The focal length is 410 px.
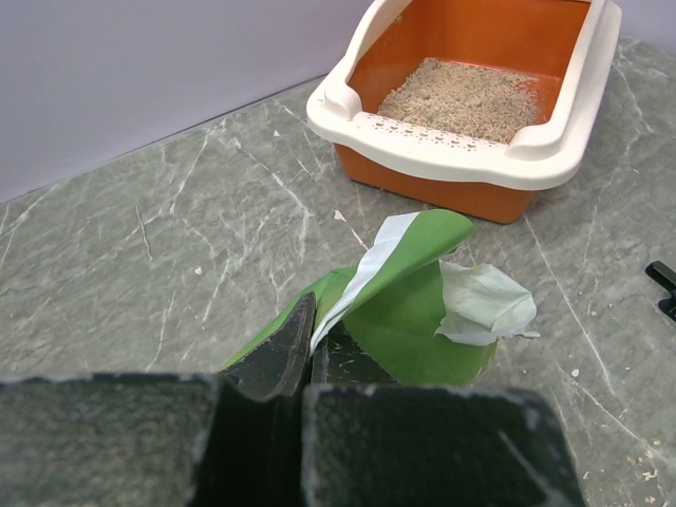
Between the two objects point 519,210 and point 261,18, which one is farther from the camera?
point 261,18

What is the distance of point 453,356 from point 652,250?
1.236ft

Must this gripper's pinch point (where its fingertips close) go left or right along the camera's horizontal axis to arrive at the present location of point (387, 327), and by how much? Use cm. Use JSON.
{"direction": "right", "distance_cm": 2.5}

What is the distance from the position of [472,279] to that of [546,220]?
277mm

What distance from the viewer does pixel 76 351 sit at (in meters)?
0.430

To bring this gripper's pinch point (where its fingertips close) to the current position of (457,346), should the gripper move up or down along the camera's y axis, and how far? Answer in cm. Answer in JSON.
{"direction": "down", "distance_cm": 2.3}

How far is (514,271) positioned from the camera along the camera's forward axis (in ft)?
1.420

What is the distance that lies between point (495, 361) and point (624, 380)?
0.353 feet

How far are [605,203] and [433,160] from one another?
0.240m

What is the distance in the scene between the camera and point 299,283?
0.452m

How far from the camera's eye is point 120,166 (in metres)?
0.609

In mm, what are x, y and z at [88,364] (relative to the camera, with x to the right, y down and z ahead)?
(-255, 111, 420)

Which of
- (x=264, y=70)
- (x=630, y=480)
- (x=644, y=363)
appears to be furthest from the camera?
(x=264, y=70)

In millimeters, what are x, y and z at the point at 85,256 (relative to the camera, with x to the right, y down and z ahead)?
(-313, 0, 510)

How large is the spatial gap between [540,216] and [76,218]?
59.1 cm

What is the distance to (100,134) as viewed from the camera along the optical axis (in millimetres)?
610

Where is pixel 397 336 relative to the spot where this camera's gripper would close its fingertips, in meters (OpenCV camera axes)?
(0.029, 0.013, 0.008)

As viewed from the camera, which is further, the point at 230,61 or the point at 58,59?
the point at 230,61

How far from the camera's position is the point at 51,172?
0.604 metres

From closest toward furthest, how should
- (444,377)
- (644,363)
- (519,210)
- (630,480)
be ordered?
(444,377), (630,480), (644,363), (519,210)

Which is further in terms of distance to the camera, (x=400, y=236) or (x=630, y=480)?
(x=630, y=480)

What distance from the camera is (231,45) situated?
619mm

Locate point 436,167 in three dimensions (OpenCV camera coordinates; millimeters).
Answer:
(94, -83, 387)

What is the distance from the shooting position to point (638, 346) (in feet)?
1.221

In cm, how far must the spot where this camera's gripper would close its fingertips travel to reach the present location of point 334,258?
31.9

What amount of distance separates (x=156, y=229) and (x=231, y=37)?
1.029ft

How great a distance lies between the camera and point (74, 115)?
1.889 ft
